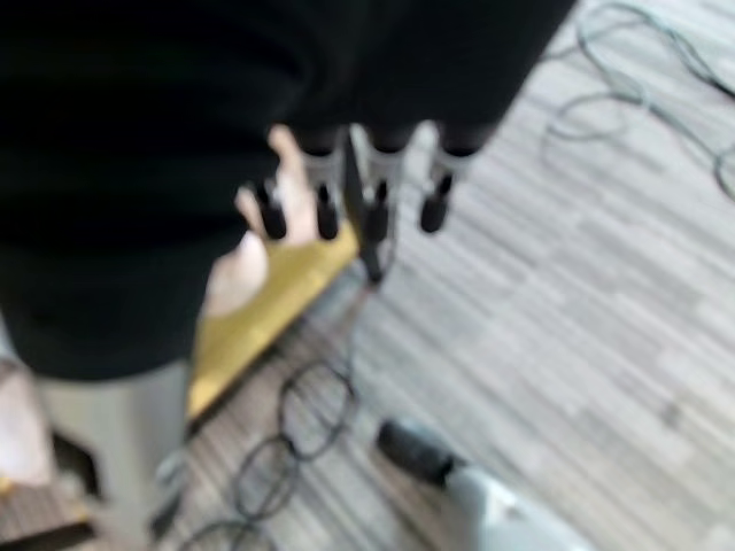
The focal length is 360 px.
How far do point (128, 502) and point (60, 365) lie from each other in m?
0.059

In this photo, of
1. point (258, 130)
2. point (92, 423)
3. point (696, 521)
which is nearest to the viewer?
point (258, 130)

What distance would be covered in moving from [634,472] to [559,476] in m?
0.101

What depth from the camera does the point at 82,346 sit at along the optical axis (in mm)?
73

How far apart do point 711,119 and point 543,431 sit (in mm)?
665

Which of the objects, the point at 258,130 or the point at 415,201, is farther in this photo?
the point at 415,201

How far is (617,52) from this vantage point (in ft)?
2.411

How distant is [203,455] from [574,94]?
3.121 ft

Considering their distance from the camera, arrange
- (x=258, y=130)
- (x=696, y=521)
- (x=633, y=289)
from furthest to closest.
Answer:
(x=633, y=289)
(x=696, y=521)
(x=258, y=130)

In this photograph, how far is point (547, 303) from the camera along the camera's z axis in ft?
1.953

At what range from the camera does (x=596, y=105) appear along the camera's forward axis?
2.308 ft

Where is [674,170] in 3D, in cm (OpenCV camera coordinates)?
(57.4, -21.8, 64.2)

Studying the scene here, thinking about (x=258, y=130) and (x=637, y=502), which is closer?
(x=258, y=130)

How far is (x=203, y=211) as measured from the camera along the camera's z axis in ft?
0.208

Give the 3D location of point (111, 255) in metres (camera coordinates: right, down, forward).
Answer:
(-0.039, -0.006, 0.060)

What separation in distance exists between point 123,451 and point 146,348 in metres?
0.038

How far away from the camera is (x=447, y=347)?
59.4 cm

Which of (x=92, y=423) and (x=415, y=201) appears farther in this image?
(x=415, y=201)

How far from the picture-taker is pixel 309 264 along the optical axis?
0.557m

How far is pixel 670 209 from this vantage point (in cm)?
62.0

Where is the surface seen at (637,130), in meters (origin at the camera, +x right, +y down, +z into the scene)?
(0.536, -0.304, 0.677)

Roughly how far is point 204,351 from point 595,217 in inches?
26.90

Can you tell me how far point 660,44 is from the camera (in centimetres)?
73.0
